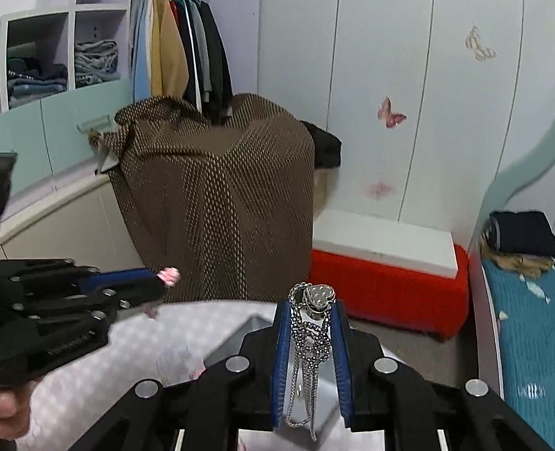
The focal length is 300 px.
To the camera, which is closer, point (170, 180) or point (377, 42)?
point (170, 180)

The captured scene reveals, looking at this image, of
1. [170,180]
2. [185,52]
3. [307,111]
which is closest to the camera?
[170,180]

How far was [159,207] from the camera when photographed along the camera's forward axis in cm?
84.7

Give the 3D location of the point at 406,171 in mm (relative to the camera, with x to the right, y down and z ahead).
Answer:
(565, -243, 1218)

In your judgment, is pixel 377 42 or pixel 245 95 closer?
pixel 377 42

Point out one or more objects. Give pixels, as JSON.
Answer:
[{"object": "silver necklace", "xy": [310, 340]}]

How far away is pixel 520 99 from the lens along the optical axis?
33.01 inches

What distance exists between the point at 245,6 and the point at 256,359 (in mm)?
1456

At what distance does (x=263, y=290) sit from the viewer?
34.61 inches

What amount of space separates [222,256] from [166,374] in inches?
17.26

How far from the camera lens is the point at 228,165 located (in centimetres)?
70.2

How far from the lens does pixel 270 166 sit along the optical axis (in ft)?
2.70

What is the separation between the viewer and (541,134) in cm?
84.7

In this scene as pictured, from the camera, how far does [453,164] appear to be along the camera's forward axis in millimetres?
1105

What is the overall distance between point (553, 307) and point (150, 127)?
1.52 m

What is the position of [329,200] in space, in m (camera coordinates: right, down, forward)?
(0.252, -0.124, 1.438)

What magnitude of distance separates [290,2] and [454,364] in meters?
1.75

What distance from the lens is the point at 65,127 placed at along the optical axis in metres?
0.72
